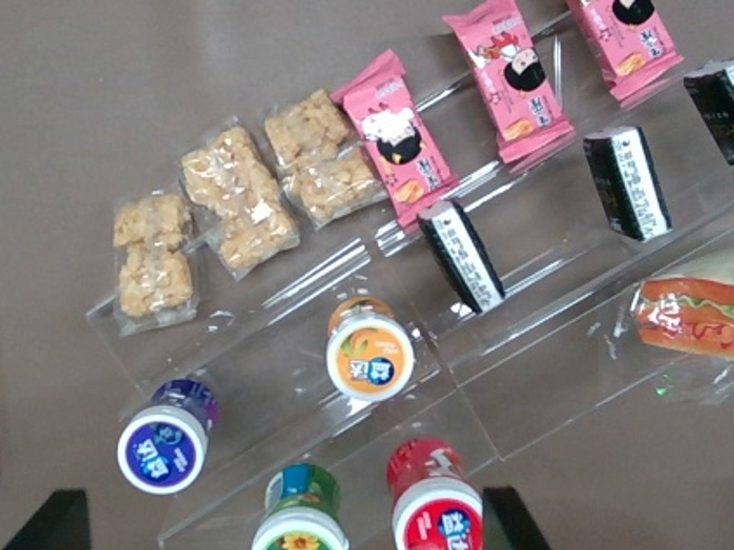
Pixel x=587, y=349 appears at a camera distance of 60.4 cm.
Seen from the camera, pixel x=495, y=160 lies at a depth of 57.4 cm.
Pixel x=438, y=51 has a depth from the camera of 56.0 cm.
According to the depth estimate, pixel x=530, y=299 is 59.3 cm from the camera.
